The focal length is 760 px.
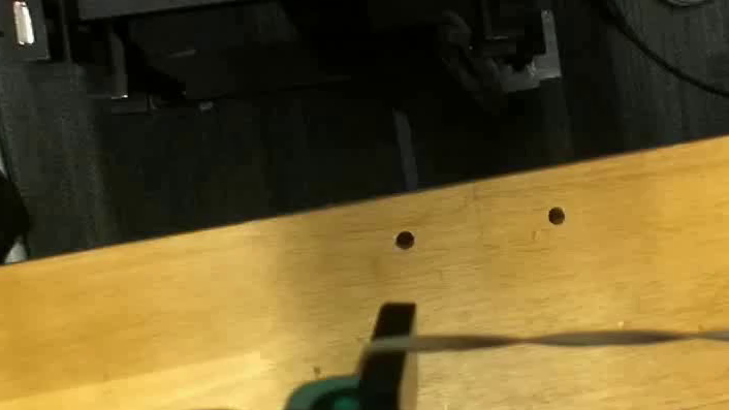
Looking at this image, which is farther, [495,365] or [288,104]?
[288,104]

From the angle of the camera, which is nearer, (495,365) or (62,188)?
(495,365)

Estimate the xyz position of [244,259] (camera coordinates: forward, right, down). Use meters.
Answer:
(0.399, -0.060, 0.028)

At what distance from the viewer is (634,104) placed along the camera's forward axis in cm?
111.3

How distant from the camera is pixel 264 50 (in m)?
1.108

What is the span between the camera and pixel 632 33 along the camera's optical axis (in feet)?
3.649

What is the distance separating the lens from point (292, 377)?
1.316ft

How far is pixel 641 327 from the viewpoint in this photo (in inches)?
15.17

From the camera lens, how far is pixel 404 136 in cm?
113.2

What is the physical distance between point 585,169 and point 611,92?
0.791 meters

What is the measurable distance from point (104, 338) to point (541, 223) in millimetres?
230

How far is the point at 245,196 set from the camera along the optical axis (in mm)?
1153

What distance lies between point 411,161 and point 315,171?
142mm

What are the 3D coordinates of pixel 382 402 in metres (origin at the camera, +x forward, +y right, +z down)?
(0.118, 0.003, 0.031)

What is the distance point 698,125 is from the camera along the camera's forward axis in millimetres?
1108

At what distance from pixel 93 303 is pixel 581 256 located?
250 mm

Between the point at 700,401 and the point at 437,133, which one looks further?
the point at 437,133

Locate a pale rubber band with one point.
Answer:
[620, 337]
